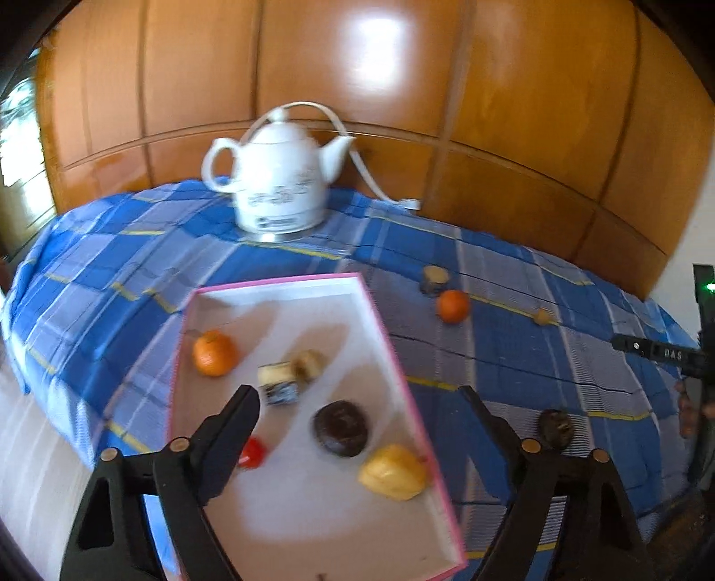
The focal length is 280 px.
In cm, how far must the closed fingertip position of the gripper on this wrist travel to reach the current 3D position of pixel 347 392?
10.7

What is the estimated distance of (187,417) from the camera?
0.620 feet

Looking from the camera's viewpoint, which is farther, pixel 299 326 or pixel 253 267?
pixel 253 267

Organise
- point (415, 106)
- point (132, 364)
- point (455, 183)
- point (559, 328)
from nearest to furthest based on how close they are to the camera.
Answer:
point (132, 364) → point (559, 328) → point (415, 106) → point (455, 183)

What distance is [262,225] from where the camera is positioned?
37.8 cm

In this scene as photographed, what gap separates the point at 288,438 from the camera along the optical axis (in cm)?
19.6

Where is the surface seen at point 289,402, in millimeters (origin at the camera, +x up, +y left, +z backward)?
(-71, 52, -205)

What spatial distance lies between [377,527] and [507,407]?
0.172m

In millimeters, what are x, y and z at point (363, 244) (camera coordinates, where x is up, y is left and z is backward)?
(101, -12, -404)

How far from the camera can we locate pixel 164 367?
0.736 ft

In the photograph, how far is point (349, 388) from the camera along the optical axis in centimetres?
23.4

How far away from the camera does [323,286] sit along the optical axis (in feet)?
0.988

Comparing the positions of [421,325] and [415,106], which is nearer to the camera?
[421,325]

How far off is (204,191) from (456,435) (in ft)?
2.194

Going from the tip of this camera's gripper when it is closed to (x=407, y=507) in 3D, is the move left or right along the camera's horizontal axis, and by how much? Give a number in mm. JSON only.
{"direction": "right", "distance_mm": 39}

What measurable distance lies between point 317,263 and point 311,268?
13mm

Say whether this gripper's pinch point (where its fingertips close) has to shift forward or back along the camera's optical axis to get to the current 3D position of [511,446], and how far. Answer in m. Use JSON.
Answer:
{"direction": "back", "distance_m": 0.062}

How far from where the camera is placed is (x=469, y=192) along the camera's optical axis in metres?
0.477

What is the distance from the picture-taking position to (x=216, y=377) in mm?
223

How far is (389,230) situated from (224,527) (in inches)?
17.63

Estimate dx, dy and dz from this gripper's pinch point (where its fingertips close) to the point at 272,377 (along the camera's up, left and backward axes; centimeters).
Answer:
(-1.6, 6.4, -7.0)

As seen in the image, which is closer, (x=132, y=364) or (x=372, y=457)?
(x=372, y=457)

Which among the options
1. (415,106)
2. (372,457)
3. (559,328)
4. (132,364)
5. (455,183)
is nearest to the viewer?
(372,457)

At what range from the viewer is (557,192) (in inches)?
16.29

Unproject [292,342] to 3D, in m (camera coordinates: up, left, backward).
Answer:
(-0.030, 0.061, -0.263)

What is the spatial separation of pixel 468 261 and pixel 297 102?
0.434 metres

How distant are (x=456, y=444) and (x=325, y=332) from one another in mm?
164
